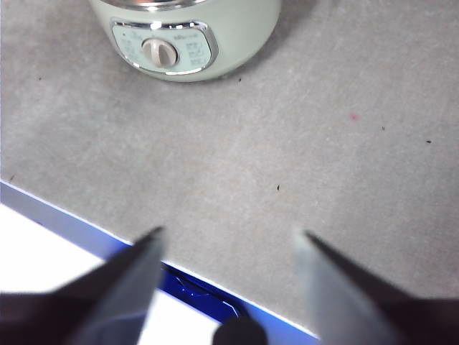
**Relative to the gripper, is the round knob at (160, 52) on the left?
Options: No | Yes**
Yes

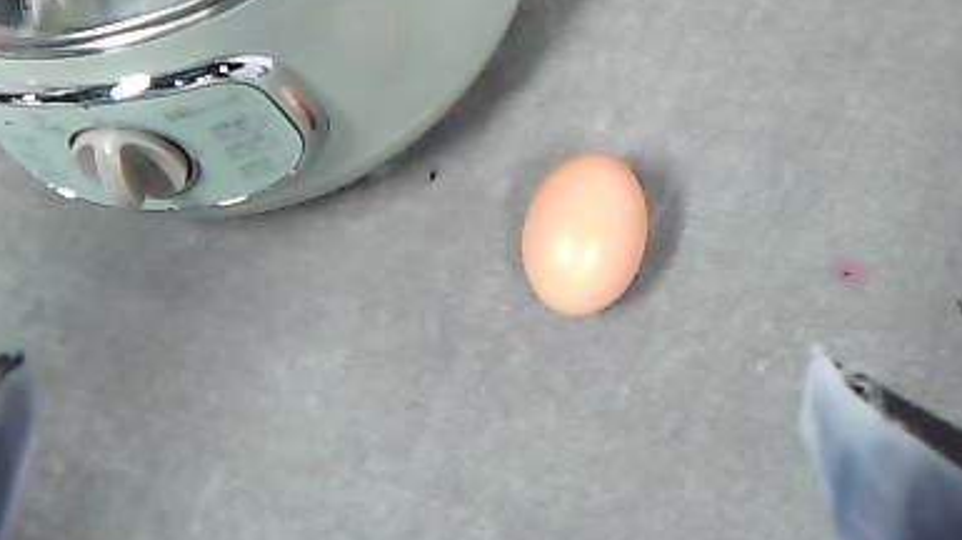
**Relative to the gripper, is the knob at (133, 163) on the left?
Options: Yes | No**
Yes

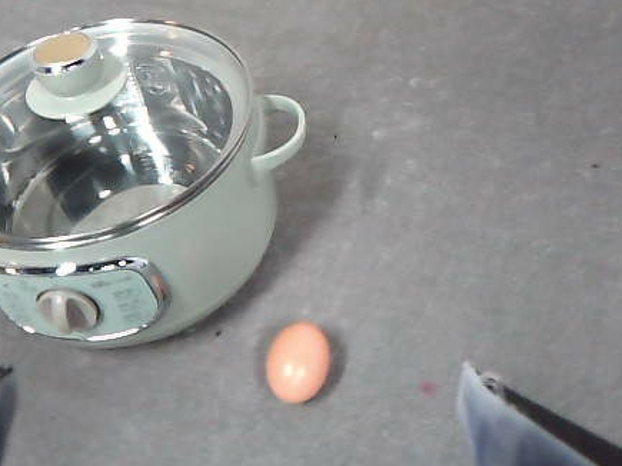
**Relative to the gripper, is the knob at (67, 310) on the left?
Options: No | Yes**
Yes

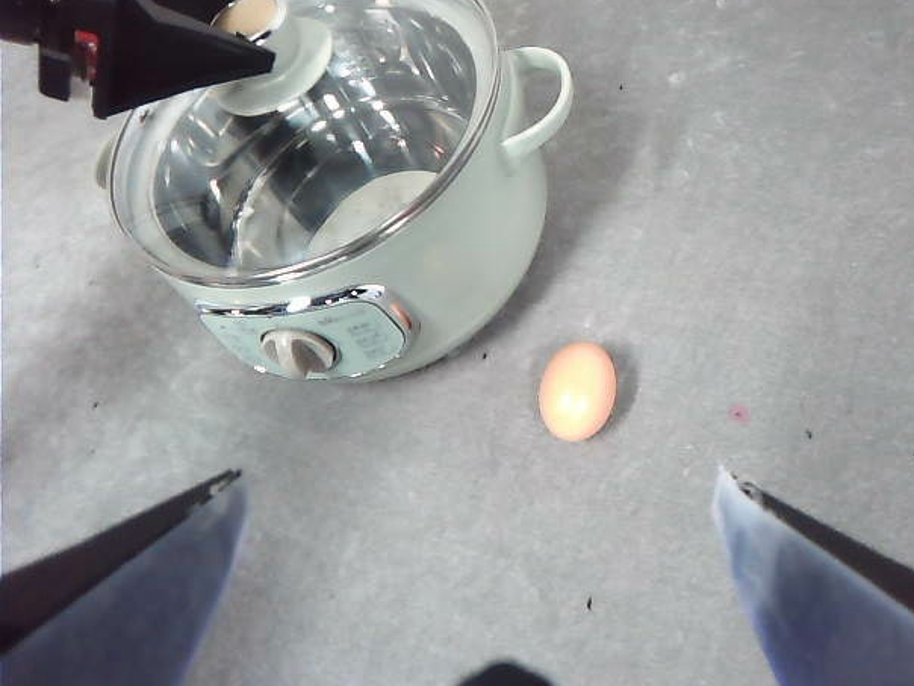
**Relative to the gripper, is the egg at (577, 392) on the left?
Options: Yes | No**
No

